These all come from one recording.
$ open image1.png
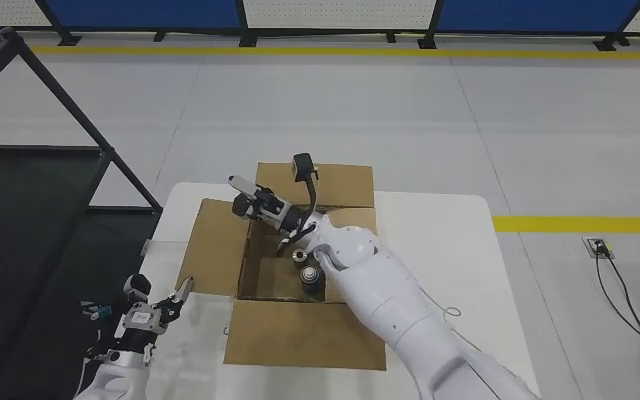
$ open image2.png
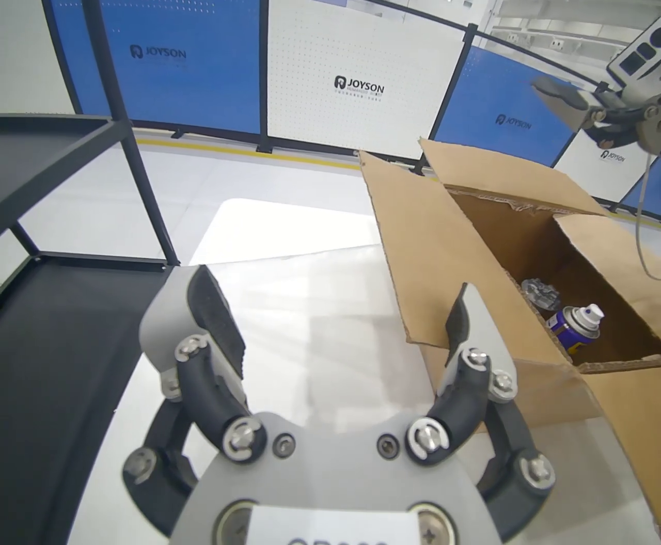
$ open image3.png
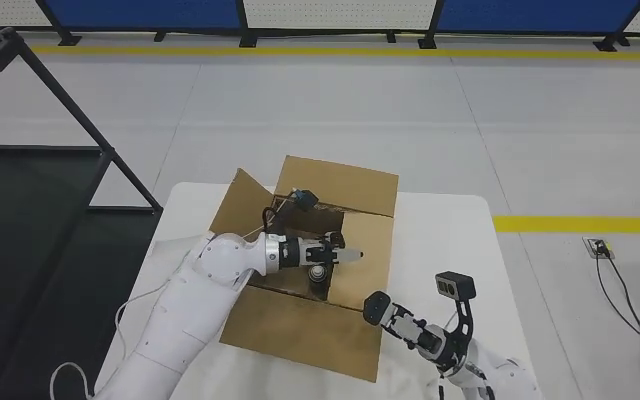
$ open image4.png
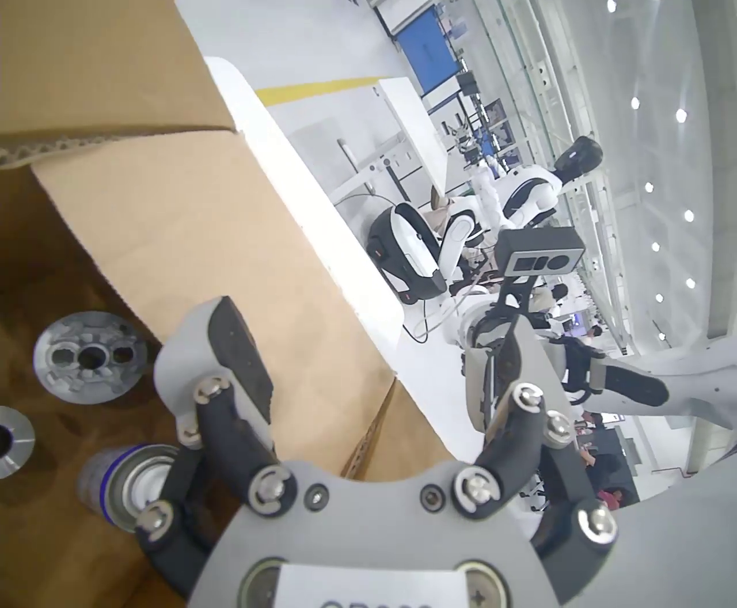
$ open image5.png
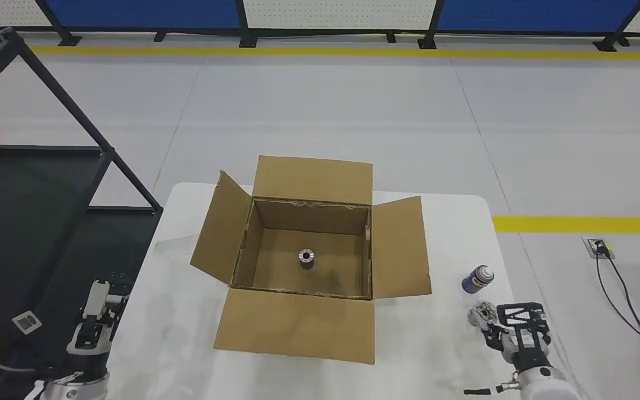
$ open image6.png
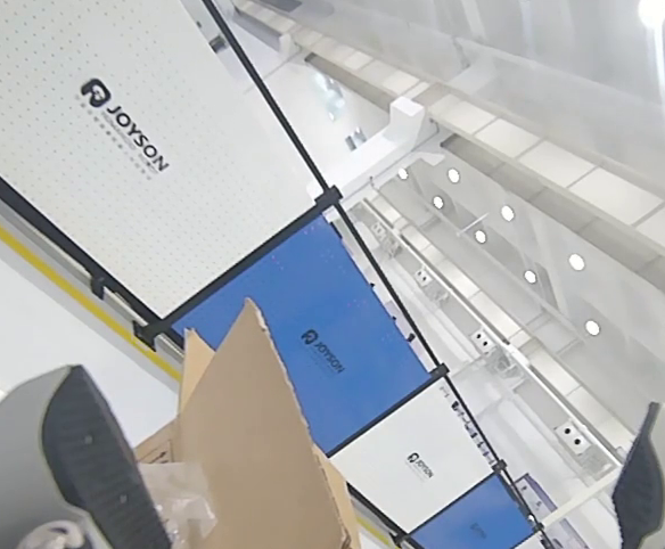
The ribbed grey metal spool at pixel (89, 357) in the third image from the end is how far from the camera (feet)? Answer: about 0.5 feet
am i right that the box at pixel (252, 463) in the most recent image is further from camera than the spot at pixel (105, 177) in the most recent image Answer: no
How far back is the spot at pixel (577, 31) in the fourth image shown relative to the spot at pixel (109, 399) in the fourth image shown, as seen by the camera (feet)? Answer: about 14.2 feet
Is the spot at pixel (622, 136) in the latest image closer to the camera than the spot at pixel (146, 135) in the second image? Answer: no
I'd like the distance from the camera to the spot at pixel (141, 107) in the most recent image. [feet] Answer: about 7.5 feet
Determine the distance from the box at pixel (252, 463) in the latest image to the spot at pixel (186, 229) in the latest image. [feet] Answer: about 7.6 feet
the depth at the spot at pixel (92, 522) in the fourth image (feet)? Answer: about 0.5 feet
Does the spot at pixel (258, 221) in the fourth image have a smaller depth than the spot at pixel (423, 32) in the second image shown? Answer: yes
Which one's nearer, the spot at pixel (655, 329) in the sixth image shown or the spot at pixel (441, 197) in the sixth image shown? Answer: the spot at pixel (655, 329) in the sixth image shown
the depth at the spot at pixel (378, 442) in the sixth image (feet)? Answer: about 12.0 feet
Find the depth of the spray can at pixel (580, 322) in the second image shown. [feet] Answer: about 0.8 feet
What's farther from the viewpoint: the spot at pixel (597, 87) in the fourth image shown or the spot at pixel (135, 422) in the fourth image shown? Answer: the spot at pixel (597, 87) in the fourth image shown
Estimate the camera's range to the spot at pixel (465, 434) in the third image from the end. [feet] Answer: about 8.1 feet
